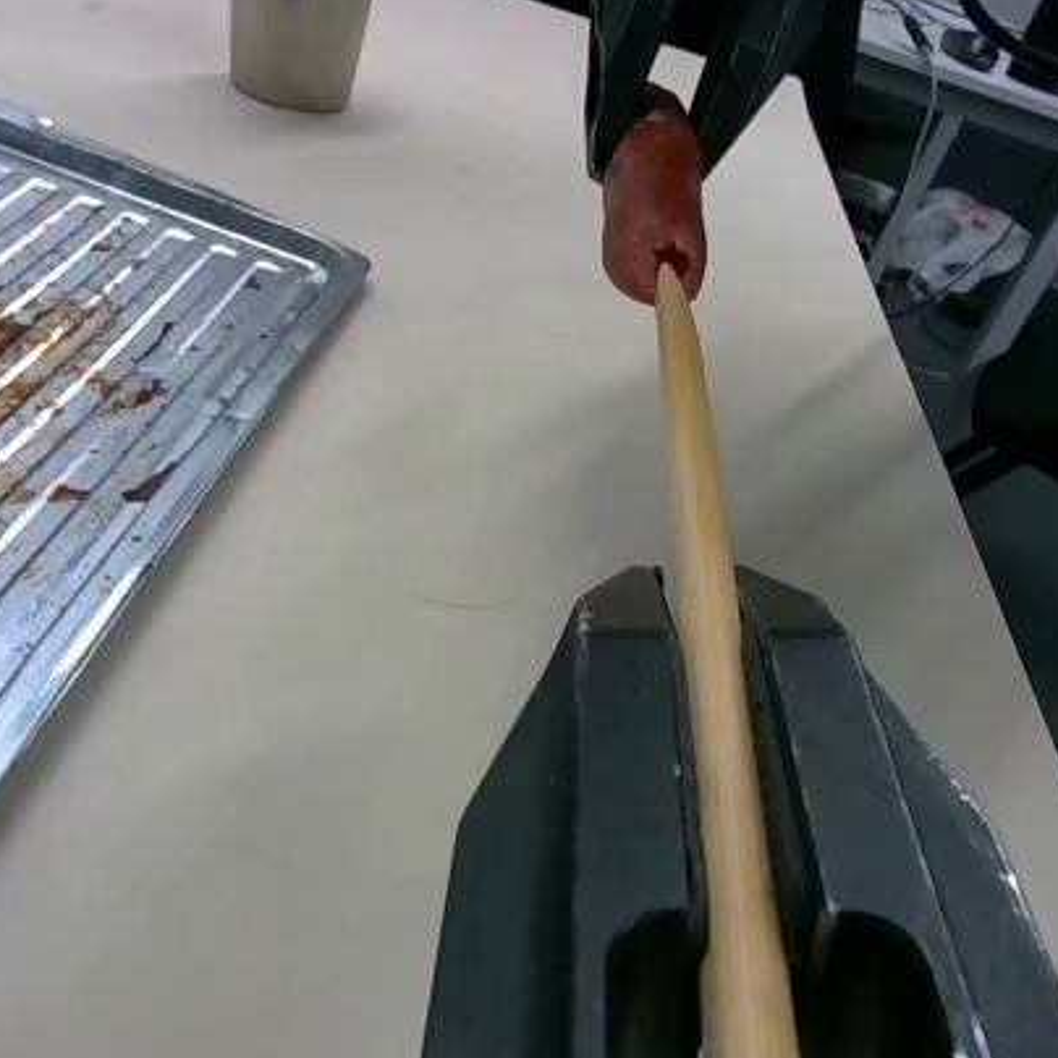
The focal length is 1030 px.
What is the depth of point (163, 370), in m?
0.25
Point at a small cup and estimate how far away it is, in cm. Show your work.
Pixel: (310, 3)
Opposite edges: (231, 9), (370, 9)
Size in pixels = 370 − 231 = 139 px
Real size ≈ 5.3 cm
Depth = focal length × real size ÷ size in pixels = 1030 × 5.3 ÷ 139 = 39.3 cm
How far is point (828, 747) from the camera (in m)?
0.07
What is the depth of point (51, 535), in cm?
19.9
